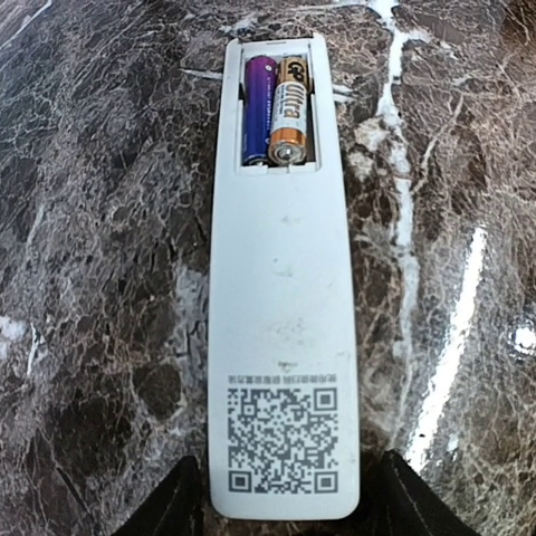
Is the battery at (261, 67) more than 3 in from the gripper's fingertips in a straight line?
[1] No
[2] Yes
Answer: 2
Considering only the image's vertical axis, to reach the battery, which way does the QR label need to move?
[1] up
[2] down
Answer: 1
